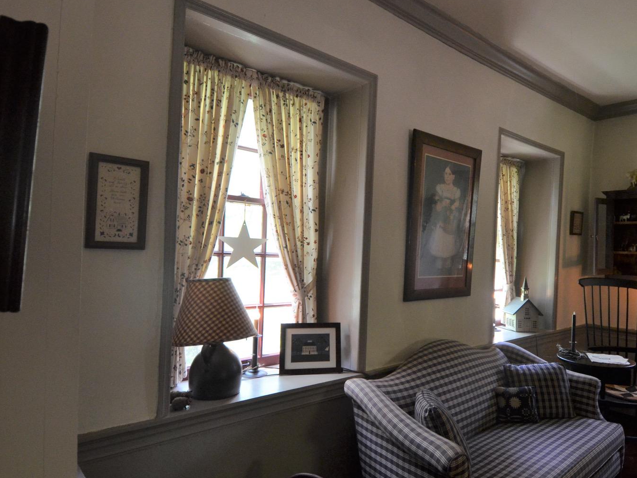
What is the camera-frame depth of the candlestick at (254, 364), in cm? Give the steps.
Opposite edges: (255, 334), (264, 376)
True size parallel to the image plane: about 20.9 cm
Size in the image = sqrt((264 - 255)^2 + (376 - 334)^2) = 43 px
Focal length: about 400 px
Depth = focal length * true size / size in the image = 400 * 20.9 / 43 = 194.4 cm
